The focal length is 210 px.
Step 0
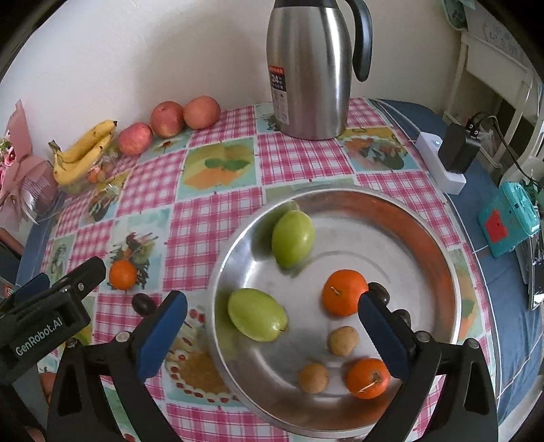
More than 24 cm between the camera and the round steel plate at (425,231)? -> no
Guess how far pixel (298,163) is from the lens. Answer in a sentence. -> The image puts pixel (298,163) at a depth of 27 cm.
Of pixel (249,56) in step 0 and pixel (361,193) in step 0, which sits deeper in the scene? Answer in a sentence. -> Comparing pixel (249,56) in step 0 with pixel (361,193) in step 0, the object at greater depth is pixel (249,56) in step 0.
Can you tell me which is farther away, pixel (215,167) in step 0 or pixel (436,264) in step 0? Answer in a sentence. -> In terms of distance to the camera, between pixel (215,167) in step 0 and pixel (436,264) in step 0 the larger belongs to pixel (215,167) in step 0.
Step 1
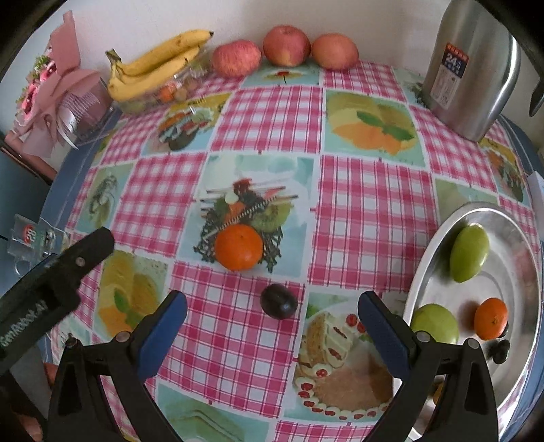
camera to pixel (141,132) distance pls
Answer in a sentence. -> The image puts pixel (141,132) at a depth of 26 cm.
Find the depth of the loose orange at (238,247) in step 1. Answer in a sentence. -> The estimated depth of the loose orange at (238,247) in step 1 from the camera is 15 cm.
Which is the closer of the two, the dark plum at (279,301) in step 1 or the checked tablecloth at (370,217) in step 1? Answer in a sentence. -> Between the dark plum at (279,301) in step 1 and the checked tablecloth at (370,217) in step 1, the one more in the foreground is the dark plum.
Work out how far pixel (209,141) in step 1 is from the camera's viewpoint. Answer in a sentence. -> The z-distance from the camera to pixel (209,141) in step 1 is 22 cm.
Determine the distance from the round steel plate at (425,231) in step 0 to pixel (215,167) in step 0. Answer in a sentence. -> The actual distance between the round steel plate at (425,231) in step 0 and pixel (215,167) in step 0 is close to 28 cm.
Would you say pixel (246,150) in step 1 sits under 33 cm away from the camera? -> yes
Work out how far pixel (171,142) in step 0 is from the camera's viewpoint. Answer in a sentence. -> The estimated depth of pixel (171,142) in step 0 from the camera is 35 cm.
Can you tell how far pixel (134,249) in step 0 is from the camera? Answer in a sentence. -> Along the camera's viewing axis, pixel (134,249) in step 0 is 24 cm out.
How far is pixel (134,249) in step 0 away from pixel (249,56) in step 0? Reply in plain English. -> Straight-line distance, pixel (134,249) in step 0 to pixel (249,56) in step 0: 40 cm.
